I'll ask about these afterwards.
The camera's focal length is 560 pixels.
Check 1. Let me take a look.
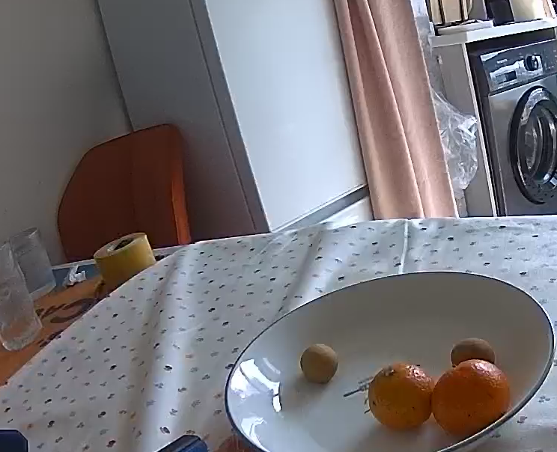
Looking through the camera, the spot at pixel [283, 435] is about 1 ft away.
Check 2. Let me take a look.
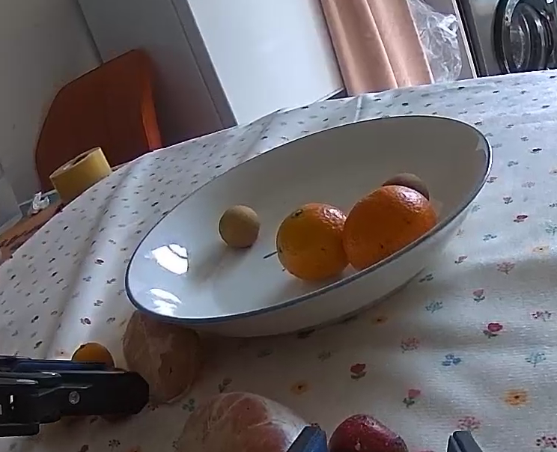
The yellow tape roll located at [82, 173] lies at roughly 2 ft from the camera.
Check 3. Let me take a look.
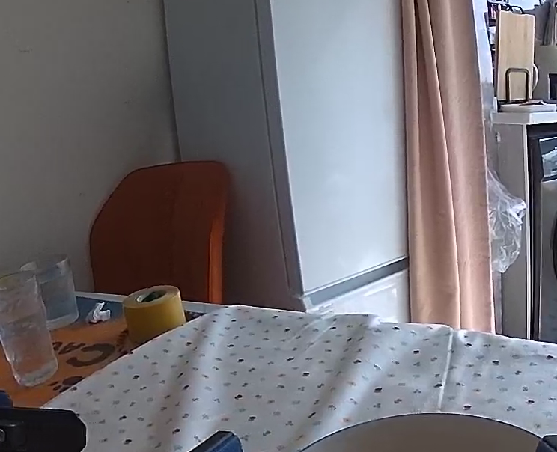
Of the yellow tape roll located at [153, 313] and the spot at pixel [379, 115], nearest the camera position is the yellow tape roll located at [153, 313].
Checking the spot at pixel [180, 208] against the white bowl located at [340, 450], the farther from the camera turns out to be the spot at pixel [180, 208].
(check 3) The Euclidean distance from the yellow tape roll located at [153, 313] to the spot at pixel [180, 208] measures 2 ft.
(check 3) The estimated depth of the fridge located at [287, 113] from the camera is 4 ft.
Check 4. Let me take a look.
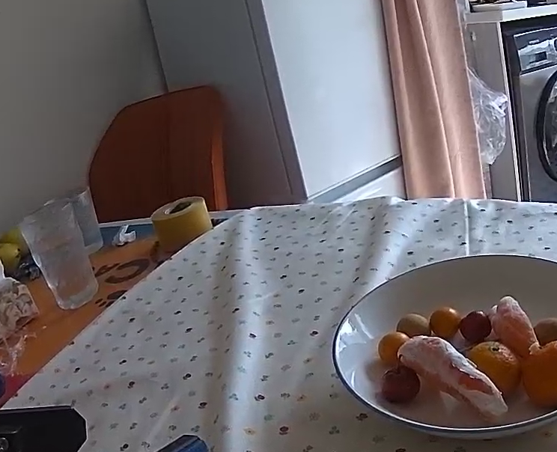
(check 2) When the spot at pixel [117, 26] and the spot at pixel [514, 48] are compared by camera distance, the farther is the spot at pixel [514, 48].
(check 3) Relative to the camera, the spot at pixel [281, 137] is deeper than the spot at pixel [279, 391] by 2 ft.
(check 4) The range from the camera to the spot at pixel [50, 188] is 5 ft.
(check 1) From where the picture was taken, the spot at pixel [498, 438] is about 1 ft away.
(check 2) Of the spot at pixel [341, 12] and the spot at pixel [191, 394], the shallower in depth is the spot at pixel [191, 394].
